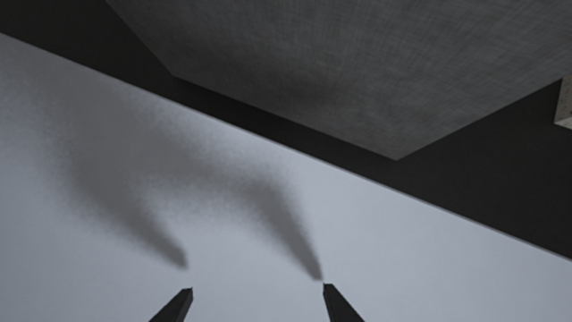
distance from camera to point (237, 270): 15.0 centimetres
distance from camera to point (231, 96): 105.0 centimetres
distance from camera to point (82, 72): 18.7 centimetres
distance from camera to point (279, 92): 82.3 centimetres
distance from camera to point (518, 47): 35.3 centimetres
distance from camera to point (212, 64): 83.2 centimetres
